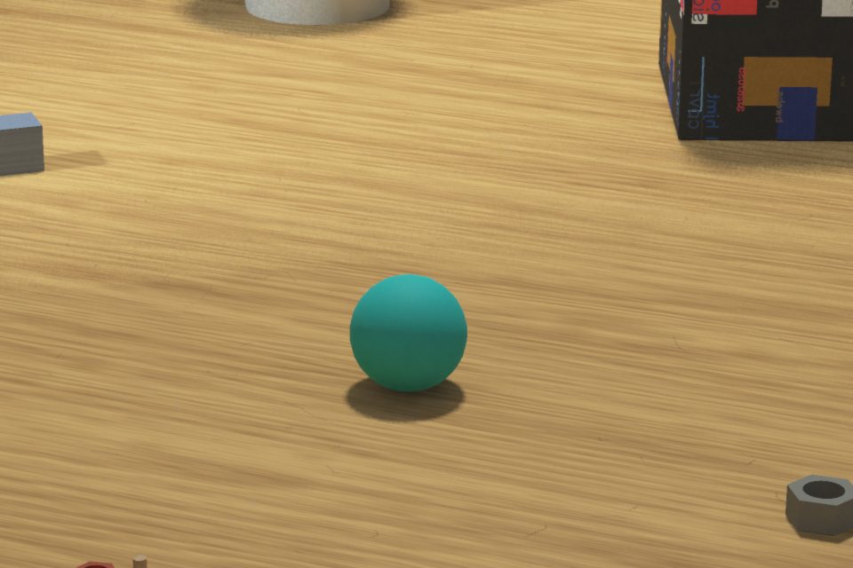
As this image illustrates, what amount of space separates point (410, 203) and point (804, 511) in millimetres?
266

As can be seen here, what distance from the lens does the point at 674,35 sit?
96.8 cm

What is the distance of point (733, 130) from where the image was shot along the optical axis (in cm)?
94.9

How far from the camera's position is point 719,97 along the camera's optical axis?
945mm

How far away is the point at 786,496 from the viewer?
661mm

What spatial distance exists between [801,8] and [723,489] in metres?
0.302

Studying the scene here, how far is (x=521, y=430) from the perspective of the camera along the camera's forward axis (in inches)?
27.98

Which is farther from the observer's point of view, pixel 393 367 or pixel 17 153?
pixel 17 153

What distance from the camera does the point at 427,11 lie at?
3.662 ft

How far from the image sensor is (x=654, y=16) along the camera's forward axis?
111.1cm

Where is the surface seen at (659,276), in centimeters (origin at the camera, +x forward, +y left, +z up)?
(82.1, -7.2, 0.2)

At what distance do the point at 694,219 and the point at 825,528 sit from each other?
234 mm

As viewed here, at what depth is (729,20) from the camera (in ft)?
3.067

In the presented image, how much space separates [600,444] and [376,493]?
67 mm

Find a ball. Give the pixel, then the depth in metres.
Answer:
[408, 333], 0.716 metres

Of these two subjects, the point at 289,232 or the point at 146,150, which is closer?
the point at 289,232

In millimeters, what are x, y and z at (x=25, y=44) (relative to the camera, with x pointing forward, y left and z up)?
(1065, 162, 96)
